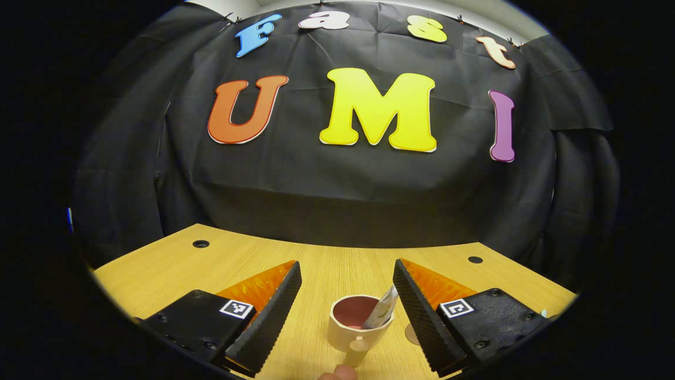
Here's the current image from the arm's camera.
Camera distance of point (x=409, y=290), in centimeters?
9.9 centimeters
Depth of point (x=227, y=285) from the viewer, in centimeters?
26.8 centimeters
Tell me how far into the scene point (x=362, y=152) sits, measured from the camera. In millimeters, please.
474 millimeters
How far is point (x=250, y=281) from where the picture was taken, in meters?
0.102 meters
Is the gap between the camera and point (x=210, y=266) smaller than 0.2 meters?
no
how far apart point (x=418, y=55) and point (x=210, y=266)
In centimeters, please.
91.1 centimeters
